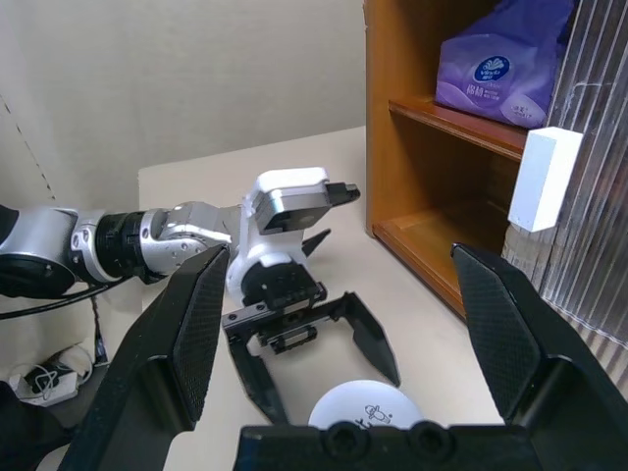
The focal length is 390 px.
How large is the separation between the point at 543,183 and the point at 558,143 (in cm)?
2.1

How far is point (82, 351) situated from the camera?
1066 millimetres

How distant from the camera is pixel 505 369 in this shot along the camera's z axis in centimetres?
7.9

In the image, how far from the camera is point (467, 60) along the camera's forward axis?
0.292 meters

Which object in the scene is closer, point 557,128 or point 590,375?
point 590,375

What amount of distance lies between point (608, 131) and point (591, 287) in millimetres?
83

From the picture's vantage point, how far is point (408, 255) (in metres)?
0.383

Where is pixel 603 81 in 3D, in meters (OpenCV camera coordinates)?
(0.137, -0.072, 0.178)

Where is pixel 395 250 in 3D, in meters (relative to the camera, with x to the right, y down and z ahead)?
(0.090, 0.016, 0.403)

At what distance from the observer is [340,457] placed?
0.059 m

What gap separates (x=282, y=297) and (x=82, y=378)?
3.452 ft

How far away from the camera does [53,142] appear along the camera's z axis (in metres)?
0.835

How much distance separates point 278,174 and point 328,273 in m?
0.192

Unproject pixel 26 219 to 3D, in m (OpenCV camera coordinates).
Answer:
(-0.223, -0.013, 0.302)

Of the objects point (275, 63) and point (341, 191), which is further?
point (275, 63)

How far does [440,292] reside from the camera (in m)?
0.344

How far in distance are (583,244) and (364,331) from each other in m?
0.144

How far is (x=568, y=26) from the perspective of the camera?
23.1 centimetres

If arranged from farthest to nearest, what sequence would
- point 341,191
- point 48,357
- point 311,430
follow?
point 48,357 > point 341,191 > point 311,430

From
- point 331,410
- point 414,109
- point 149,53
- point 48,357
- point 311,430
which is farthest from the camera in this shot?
point 48,357

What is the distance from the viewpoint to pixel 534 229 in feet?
0.693

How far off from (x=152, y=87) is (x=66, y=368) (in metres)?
0.776
